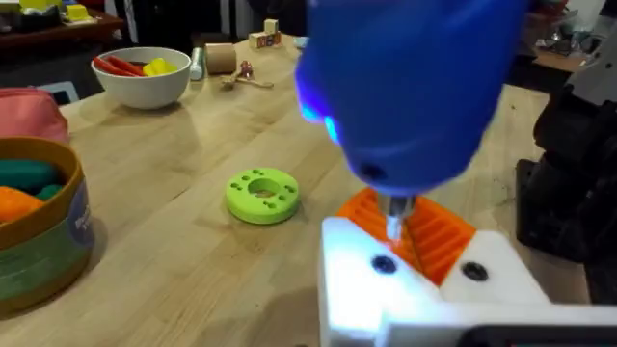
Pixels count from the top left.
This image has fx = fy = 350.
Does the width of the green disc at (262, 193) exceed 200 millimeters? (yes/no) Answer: no
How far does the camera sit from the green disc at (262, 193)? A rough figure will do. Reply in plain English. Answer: The camera is separated from the green disc at (262, 193) by 44 centimeters.
